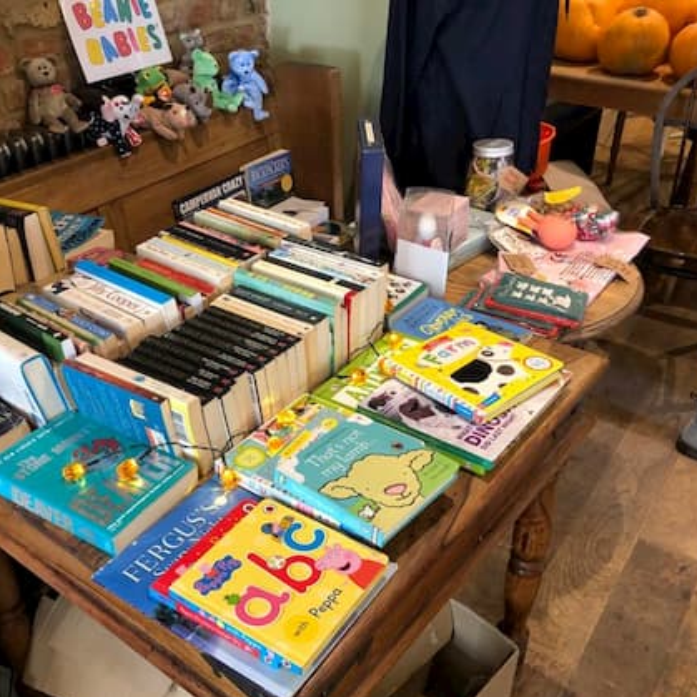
How far is the blue plush toy at pixel (247, 82) located from the brown teddy bear at pixel (50, 97) in metres? No need to be exact. Format: JSON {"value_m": 0.5}
